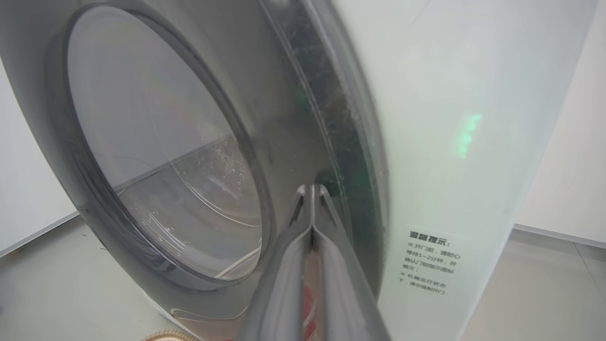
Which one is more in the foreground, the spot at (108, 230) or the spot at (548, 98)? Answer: the spot at (548, 98)
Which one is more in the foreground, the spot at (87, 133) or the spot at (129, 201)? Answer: the spot at (87, 133)
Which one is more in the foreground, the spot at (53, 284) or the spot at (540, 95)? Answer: the spot at (540, 95)
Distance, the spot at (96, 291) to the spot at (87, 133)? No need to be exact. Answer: 61 cm
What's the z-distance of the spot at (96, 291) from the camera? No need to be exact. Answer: 64 cm
